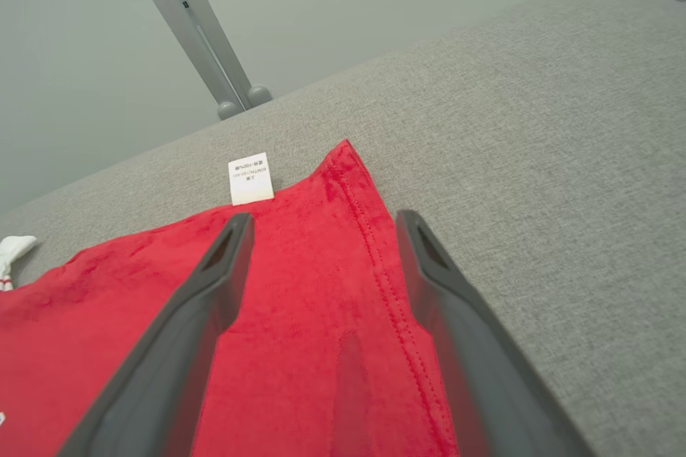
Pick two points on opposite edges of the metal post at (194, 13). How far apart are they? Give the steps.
True size ≈ 7.1 cm
Edges: (170, 28), (209, 5)
Apparent size = sqrt((209 - 170)^2 + (28 - 5)^2) = 45 px
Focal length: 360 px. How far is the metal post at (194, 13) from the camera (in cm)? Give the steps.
Depth = focal length * true size / apparent size = 360 * 7.1 / 45 = 56.8 cm
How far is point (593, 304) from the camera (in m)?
0.136
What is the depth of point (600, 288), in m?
0.139
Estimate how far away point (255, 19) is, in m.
0.562
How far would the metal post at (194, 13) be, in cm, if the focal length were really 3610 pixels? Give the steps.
Depth = focal length * true size / apparent size = 3610 * 7.1 / 45 = 569.6 cm
